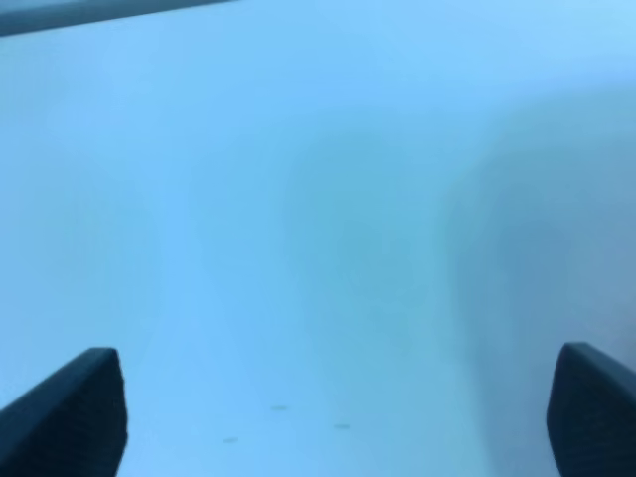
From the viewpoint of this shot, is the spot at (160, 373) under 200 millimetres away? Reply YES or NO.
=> NO
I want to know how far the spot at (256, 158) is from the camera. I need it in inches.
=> about 11.8 inches
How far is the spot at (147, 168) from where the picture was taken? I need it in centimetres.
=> about 31.0 centimetres
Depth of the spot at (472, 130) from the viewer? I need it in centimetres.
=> about 27.9 centimetres
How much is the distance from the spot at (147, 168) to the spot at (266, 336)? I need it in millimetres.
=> about 105 millimetres
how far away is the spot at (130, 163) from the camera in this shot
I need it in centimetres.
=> about 31.1 centimetres
